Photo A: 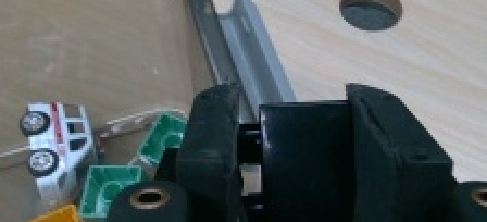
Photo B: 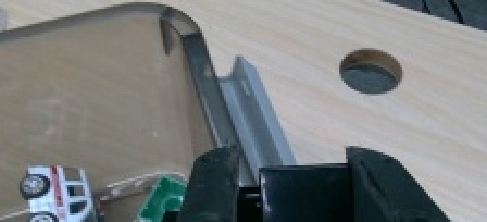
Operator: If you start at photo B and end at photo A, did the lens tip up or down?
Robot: Down
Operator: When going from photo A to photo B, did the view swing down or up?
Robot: Up
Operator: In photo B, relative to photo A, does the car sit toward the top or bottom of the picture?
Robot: Bottom
